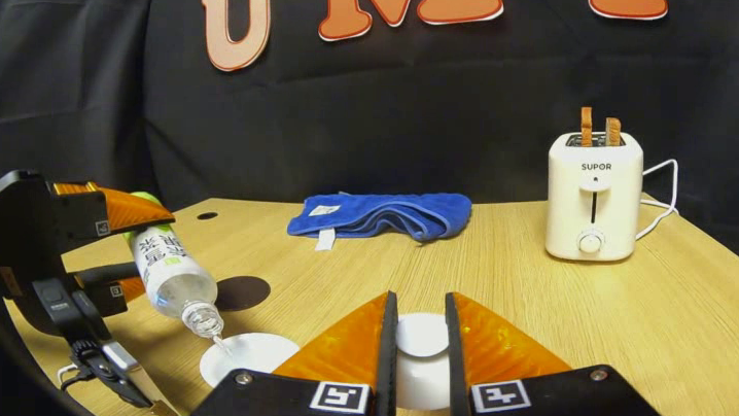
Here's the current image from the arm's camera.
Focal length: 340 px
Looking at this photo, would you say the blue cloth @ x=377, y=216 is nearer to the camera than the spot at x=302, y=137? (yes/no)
Yes
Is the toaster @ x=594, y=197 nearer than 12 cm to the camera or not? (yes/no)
No
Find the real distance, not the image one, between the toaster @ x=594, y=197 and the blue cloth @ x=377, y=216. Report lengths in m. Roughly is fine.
Approx. 0.34 m
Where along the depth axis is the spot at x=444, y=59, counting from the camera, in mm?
Approx. 474 mm
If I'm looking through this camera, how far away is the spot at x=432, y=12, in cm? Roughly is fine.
Approx. 44 cm
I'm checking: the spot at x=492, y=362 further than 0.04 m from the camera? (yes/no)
Yes
